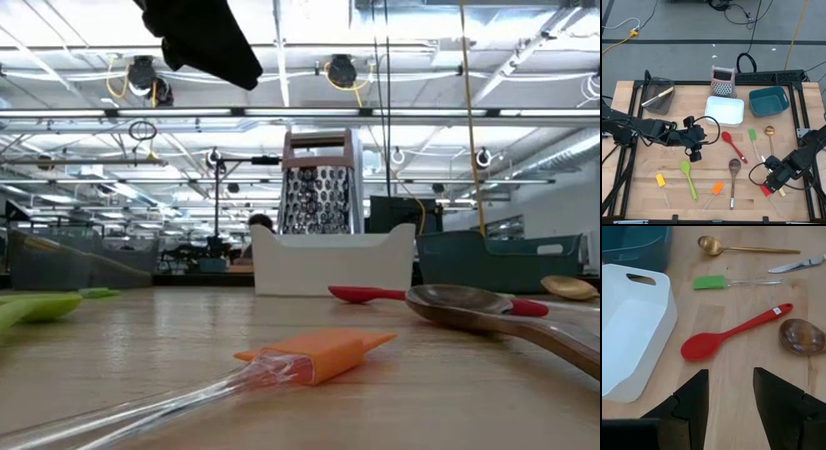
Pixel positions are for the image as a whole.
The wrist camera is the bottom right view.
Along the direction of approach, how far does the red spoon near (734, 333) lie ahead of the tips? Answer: around 21.0 centimetres
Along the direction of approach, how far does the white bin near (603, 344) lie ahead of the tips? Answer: around 22.9 centimetres
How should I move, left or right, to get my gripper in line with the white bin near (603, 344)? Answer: left
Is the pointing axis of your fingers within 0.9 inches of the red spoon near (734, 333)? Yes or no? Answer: no
